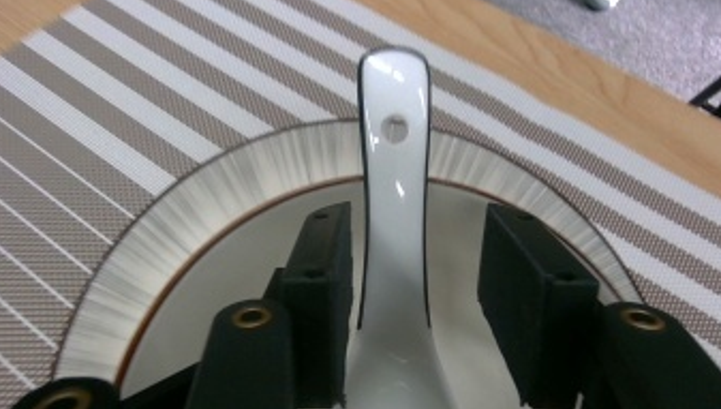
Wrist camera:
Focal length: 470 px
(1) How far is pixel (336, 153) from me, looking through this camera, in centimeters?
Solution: 17 centimeters
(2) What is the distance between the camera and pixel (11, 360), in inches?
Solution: 6 inches
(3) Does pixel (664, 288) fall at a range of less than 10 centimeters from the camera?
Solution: no
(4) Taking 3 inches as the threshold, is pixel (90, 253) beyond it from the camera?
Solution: yes
